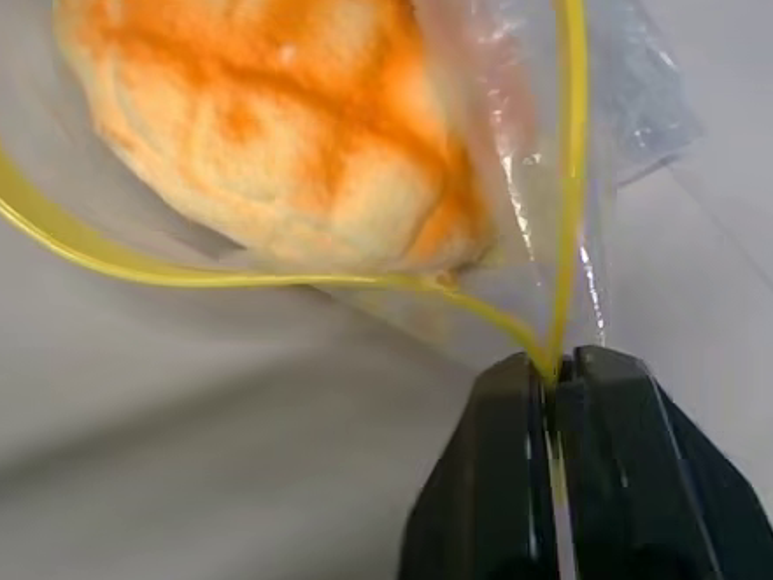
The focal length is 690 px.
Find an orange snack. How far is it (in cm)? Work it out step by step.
Position in the image: (241, 37)
Endpoints: (117, 152), (417, 28)
Size in pixels = √((417 - 117)² + (152 - 28)²) = 325 px
Real size ≈ 5.6 cm
Distance from the camera = focal length · real size / size in pixels = 690 · 5.6 / 325 = 11.9 cm
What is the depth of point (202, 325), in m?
0.128
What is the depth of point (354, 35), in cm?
11.5
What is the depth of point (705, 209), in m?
0.210
